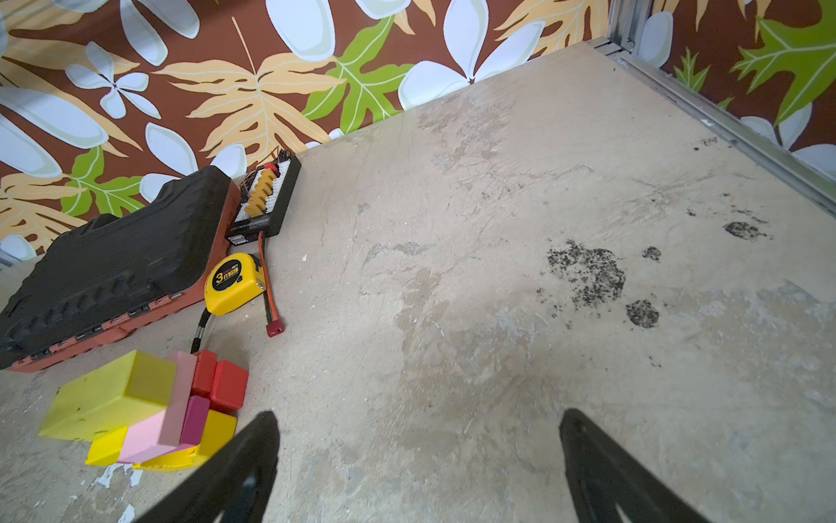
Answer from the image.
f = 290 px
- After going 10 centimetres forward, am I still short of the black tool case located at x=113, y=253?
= yes
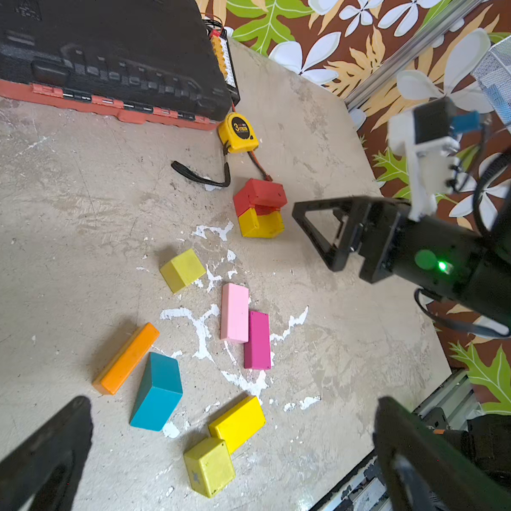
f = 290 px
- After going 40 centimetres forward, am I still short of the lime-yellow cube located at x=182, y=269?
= no
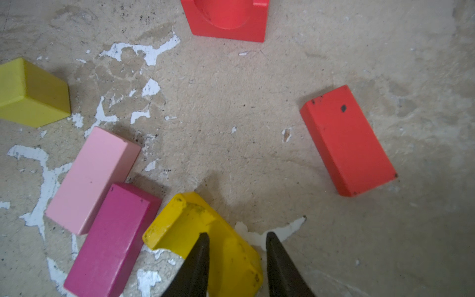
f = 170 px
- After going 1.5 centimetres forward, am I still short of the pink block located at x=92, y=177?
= yes
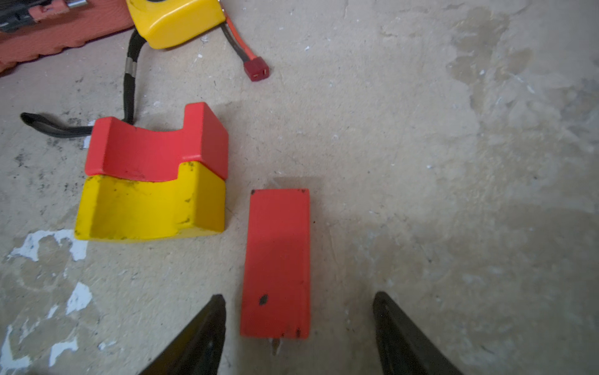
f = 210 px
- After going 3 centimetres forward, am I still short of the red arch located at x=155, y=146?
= yes
